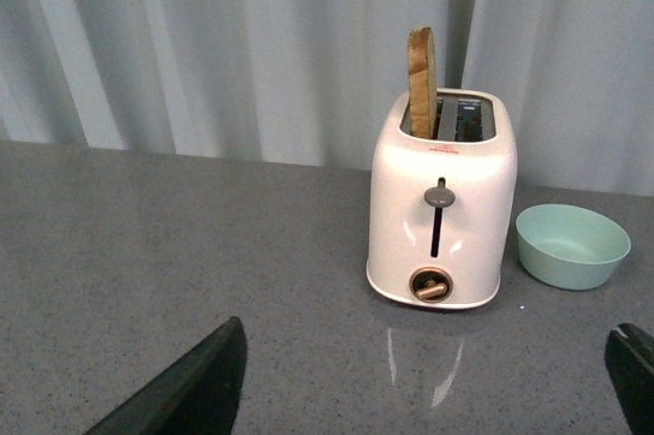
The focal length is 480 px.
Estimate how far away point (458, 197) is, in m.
0.38
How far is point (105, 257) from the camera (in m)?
0.54
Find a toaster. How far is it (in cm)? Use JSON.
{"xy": [443, 190], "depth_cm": 36.9}
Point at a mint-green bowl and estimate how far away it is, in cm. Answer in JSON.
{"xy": [574, 246], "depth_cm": 56.6}
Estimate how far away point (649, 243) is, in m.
0.59
